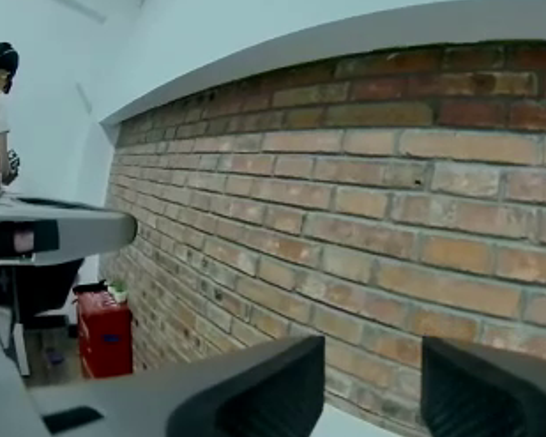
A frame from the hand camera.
camera-to-point at (361, 411) minus camera-to-point at (444, 370)?
a: 66.3 centimetres
b: 9.2 centimetres
c: 34.2 centimetres
d: 17.7 centimetres
c: 34.2 centimetres
Measure the straight-line distance from the point at (379, 119) to the point at (359, 117).
a: 4.3 centimetres
b: 18.2 centimetres
c: 8.8 centimetres
d: 2.1 centimetres
a: 4.3 centimetres
Camera distance of the point at (317, 398)?
a: 9.5 centimetres
b: 6.7 centimetres
c: 13.4 centimetres
a: 9.5 centimetres
How far back from the lens is the point at (359, 117)?
a: 25.4 centimetres
b: 7.4 centimetres
c: 46.9 centimetres
d: 13.7 centimetres
c: 46.9 centimetres
